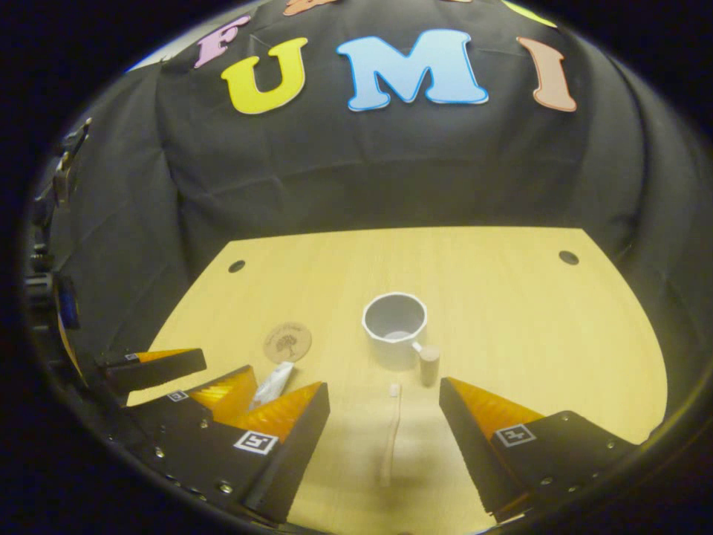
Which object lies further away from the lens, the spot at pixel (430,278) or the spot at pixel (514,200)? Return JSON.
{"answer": "spot at pixel (514,200)"}
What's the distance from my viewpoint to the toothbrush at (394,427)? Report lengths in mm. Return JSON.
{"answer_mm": 224}
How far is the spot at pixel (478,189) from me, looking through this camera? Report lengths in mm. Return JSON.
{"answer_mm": 545}
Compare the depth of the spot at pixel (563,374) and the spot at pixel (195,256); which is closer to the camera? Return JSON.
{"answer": "spot at pixel (563,374)"}
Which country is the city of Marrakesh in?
Marrakesh is in Morocco.
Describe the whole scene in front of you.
A pale wooden table holds a light-coloured mug with a handle, a toothbrush, a round brown coaster with a tree design and a whitish object near the left gripper. Black and orange gripper fingers reach in from the lower edges. Behind the table hangs a black cloth with large colourful letters on it.
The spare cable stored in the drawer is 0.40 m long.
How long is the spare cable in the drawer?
0.40 m
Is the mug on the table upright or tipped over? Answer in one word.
Upright
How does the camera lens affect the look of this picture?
Strong fisheye distortion with dark corners
